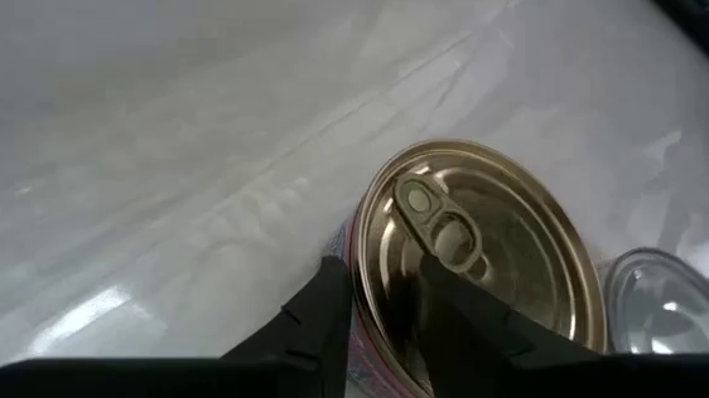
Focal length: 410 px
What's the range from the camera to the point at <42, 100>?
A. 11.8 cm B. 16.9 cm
A.

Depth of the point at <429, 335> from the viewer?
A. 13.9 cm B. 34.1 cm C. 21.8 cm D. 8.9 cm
D.

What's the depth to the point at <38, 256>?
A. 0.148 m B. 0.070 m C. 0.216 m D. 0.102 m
D.

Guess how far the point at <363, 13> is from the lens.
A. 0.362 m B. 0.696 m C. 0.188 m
C.

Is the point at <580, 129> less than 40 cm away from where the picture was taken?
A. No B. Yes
B.

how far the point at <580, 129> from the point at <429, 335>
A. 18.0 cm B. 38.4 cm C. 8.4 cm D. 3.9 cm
A.

